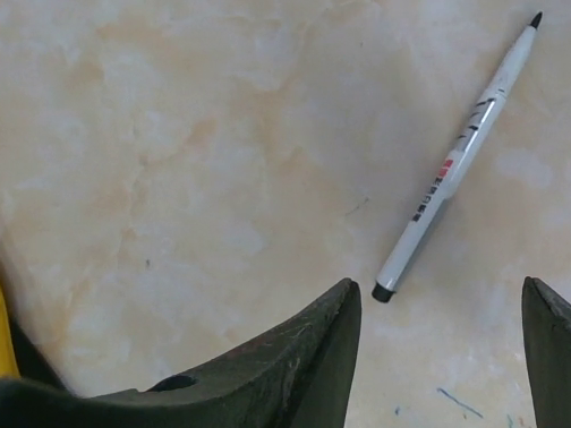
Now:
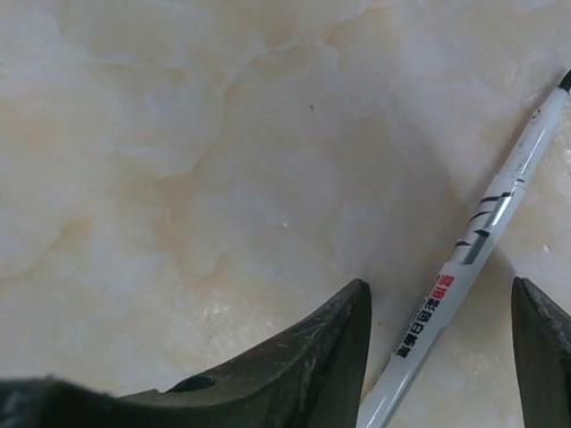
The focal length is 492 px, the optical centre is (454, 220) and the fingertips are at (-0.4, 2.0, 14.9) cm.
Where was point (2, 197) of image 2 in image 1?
[162, 106]
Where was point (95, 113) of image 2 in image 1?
[223, 49]
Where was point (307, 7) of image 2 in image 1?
out of view
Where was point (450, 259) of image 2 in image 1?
[453, 148]
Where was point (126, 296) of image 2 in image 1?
[229, 176]
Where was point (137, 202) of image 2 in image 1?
[243, 109]
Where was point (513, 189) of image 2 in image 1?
[496, 96]
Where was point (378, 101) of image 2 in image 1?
[406, 39]
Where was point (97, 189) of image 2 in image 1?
[219, 100]
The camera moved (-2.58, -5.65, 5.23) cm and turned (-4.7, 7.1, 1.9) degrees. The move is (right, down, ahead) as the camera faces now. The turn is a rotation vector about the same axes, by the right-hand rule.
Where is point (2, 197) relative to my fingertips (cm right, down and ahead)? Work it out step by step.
In image 1: (162, 106)
Lens distortion: small
With the camera's turn undone = (162, 106) rotated by (4.7, -7.1, -1.9) degrees = (59, 62)
Disparity in y = 62 - 197 = -135 px
Pixels from centre = 62 - 220 = -158 px
Depth = (focal length × move down - pixels from centre × move ahead) / disparity = (492 × (-5.65) - (-158) × 5.23) / (-135) = (-2779.8 - (-826.34)) / (-135) = -1953.46 / (-135) = 14.5 cm
Right of the camera ≈ -13.5 cm
Down from the camera ≈ -0.7 cm
From the fingertips = (right, down, depth) - fingertips = (-13.5, -0.7, 14.5) - (-0.4, 2.0, 14.9) = (-13.1, -2.7, -0.4) cm
If I closed now, would that point be between the fingertips? no
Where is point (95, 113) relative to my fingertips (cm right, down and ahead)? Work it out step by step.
In image 1: (223, 49)
Lens distortion: small
With the camera's turn undone = (223, 49) rotated by (4.7, -7.1, -1.9) degrees = (127, -2)
Disparity in y = -2 - 113 = -115 px
Pixels from centre = -2 - 220 = -222 px
Depth = (focal length × move down - pixels from centre × move ahead) / disparity = (492 × (-5.65) - (-222) × 5.23) / (-115) = (-2779.8 - (-1161.06)) / (-115) = -1618.74 / (-115) = 14.1 cm
Right of the camera ≈ -10.5 cm
Down from the camera ≈ -3.1 cm
From the fingertips = (right, down, depth) - fingertips = (-10.5, -3.1, 14.1) - (-0.4, 2.0, 14.9) = (-10.1, -5.1, -0.8) cm
If I closed now, would that point be between the fingertips? no
